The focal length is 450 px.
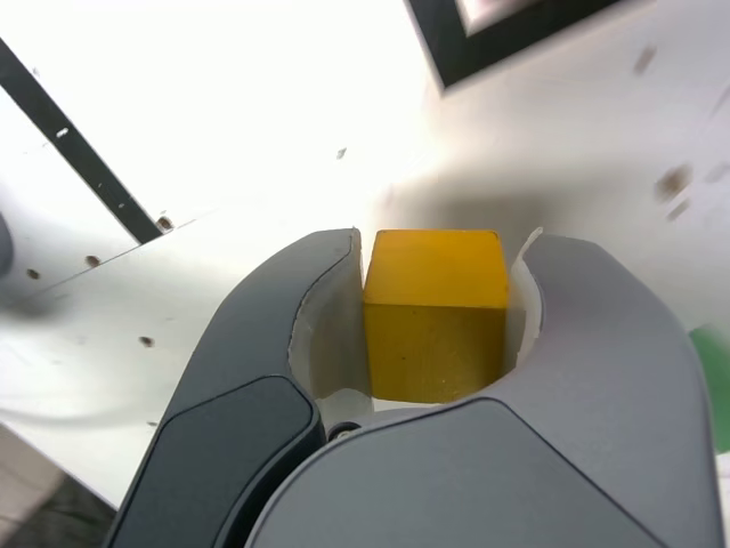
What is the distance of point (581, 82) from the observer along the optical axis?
0.176m

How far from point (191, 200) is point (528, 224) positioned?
173 mm

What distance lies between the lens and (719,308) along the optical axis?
0.224 metres

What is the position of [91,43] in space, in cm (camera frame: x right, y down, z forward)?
(-12.1, -10.3, 19.7)

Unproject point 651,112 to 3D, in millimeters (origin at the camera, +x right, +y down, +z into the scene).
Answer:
(117, -65, 178)

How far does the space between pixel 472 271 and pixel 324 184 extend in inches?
4.55

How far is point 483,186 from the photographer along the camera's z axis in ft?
0.679

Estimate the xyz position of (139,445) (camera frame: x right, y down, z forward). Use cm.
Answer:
(-19.7, 15.2, 39.2)

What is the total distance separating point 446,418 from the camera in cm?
6.0

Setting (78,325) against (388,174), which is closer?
(388,174)

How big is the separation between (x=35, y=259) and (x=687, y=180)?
36.0 cm

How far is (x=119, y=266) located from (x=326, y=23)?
0.624 feet

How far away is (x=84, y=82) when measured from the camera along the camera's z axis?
208 mm

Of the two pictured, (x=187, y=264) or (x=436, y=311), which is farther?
(x=187, y=264)

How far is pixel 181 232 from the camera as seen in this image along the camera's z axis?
0.819 feet

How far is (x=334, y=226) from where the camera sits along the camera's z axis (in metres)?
0.232

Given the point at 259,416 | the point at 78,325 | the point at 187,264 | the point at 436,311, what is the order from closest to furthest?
the point at 259,416 → the point at 436,311 → the point at 187,264 → the point at 78,325

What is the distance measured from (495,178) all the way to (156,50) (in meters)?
0.162

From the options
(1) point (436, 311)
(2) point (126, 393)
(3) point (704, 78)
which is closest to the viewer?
(1) point (436, 311)

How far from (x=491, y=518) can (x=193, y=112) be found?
21.2 cm

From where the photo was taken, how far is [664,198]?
197 mm

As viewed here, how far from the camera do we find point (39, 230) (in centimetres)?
26.5

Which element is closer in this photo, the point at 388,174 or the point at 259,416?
the point at 259,416
